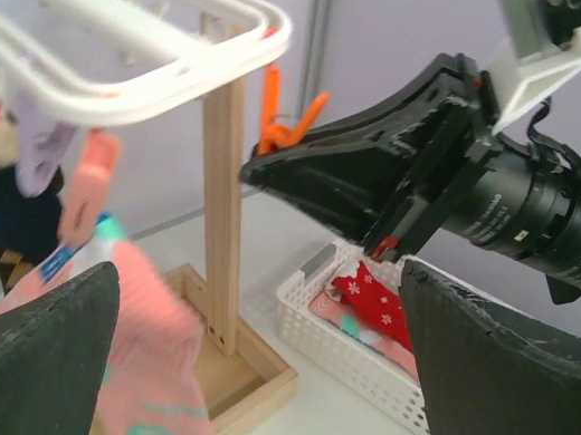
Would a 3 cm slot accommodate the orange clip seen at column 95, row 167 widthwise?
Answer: yes
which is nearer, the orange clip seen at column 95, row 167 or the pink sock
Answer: the orange clip
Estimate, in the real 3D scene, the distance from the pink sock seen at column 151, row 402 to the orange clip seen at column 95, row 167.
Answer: 21.4 cm
